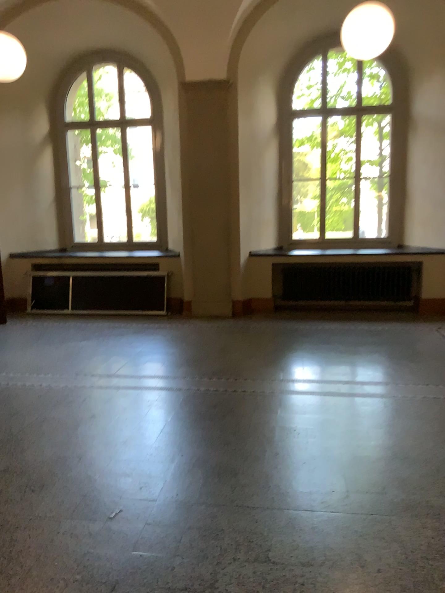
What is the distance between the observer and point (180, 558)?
2.14 metres

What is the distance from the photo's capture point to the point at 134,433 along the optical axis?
336 cm

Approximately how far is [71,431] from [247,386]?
151cm

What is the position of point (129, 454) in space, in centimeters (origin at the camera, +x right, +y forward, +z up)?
(-57, 306, -102)

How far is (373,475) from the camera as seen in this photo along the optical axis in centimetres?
276

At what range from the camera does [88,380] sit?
4441 millimetres

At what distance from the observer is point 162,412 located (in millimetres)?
3709

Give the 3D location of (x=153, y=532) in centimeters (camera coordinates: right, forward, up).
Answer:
(-32, 231, -114)

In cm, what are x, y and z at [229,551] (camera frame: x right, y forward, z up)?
(3, 218, -115)

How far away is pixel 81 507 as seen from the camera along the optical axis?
251 centimetres

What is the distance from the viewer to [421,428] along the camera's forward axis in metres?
3.32

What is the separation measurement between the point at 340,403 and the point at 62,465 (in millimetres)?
2070

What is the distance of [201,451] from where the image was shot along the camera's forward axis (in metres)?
3.08

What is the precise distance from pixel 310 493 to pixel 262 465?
38 cm

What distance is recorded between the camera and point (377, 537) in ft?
7.34
